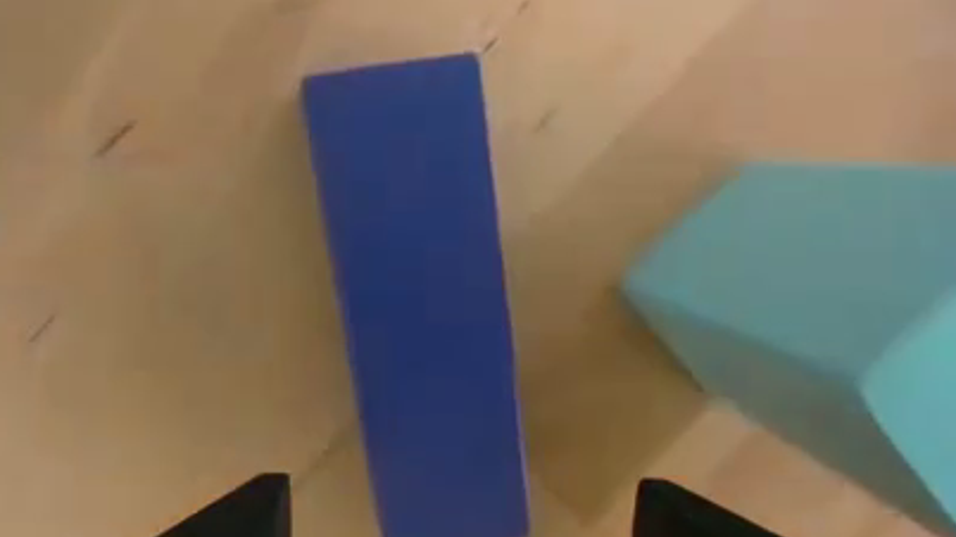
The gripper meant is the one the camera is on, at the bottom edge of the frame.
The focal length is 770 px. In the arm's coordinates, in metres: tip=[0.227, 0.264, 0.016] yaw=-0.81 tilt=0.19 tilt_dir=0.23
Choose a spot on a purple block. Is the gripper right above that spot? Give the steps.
Purple block: pixel (417, 302)
Spot straight below the gripper: (444, 470)
Error right in the picture ≈ -0.005 m
Error up in the picture ≈ 0.028 m
Picture right, in the arm's axes = (cos(yaw), sin(yaw)) = (cos(-0.81), sin(-0.81)) = (0.689, -0.724)
Picture up, in the arm's axes = (-sin(yaw), cos(yaw)) = (0.724, 0.689)
Move = error right * picture right + error up * picture up = -0.005 * (0.689, -0.724) + 0.028 * (0.724, 0.689) = (0.017, 0.023) m
Goal = tip + move = (0.227, 0.264) + (0.017, 0.023) = (0.244, 0.287) m
Distance to move = sqrt(0.017^2 + 0.023^2) = 0.029 m
Lined up (within 0.02 m)? 0.029 >= 0.02, so no
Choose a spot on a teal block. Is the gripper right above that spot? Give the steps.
Teal block: pixel (885, 350)
Spot straight below the gripper: (444, 470)
Error right in the picture ≈ 0.042 m
Error up in the picture ≈ 0.026 m
Picture right, in the arm's axes = (cos(yaw), sin(yaw)) = (cos(-0.81), sin(-0.81)) = (0.689, -0.724)
Picture up, in the arm's axes = (-sin(yaw), cos(yaw)) = (0.724, 0.689)
Move = error right * picture right + error up * picture up = 0.042 * (0.689, -0.724) + 0.026 * (0.724, 0.689) = (0.048, -0.012) m
Goal = tip + move = (0.227, 0.264) + (0.048, -0.012) = (0.275, 0.252) m
Distance to move = sqrt(0.048^2 + (-0.012)^2) = 0.049 m
Lined up (within 0.02 m)? 0.049 >= 0.02, so no
